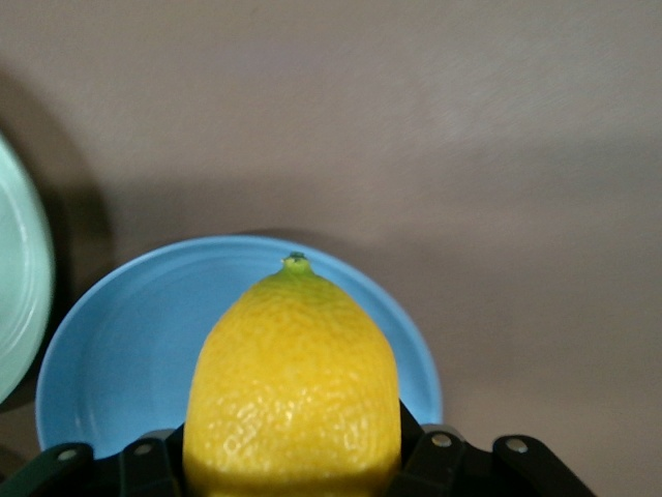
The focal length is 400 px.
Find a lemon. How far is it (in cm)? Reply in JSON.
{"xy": [295, 384], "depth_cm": 9.5}
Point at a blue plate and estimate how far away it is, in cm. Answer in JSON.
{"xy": [104, 362], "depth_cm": 19.6}
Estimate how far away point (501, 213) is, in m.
0.206
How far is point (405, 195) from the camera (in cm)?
20.2
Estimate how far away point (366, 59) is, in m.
0.186
